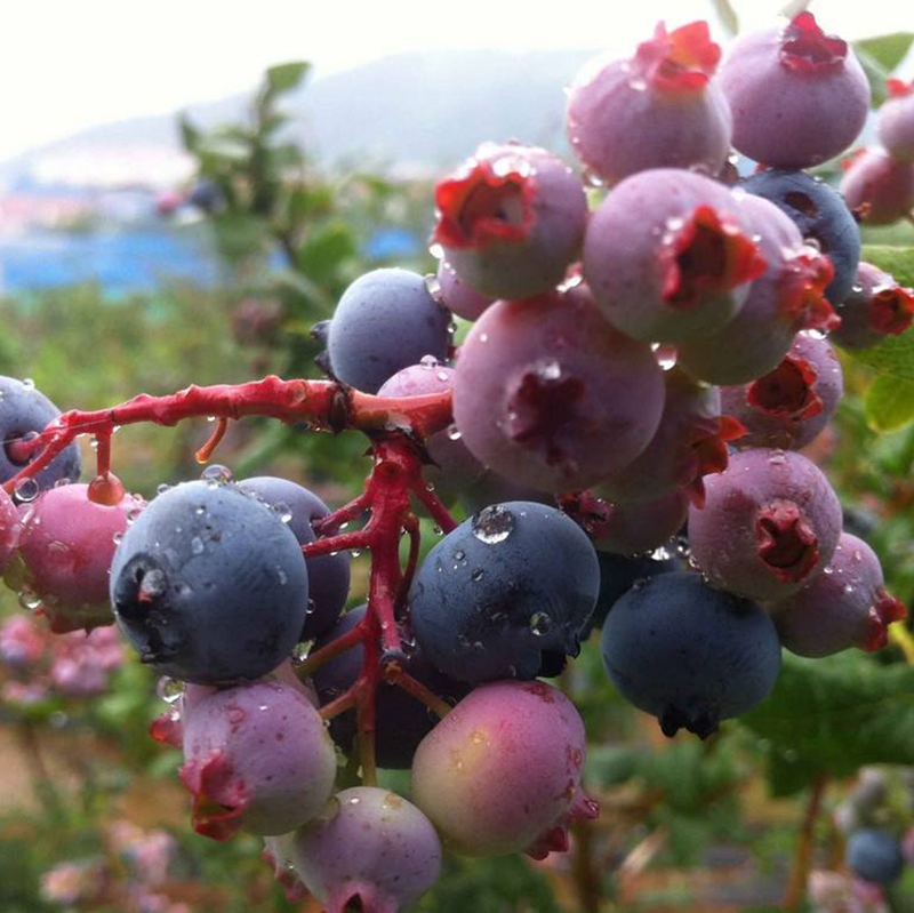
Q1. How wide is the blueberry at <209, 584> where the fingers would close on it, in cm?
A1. 1.5 cm

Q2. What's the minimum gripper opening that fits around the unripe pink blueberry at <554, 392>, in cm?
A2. 1.4 cm

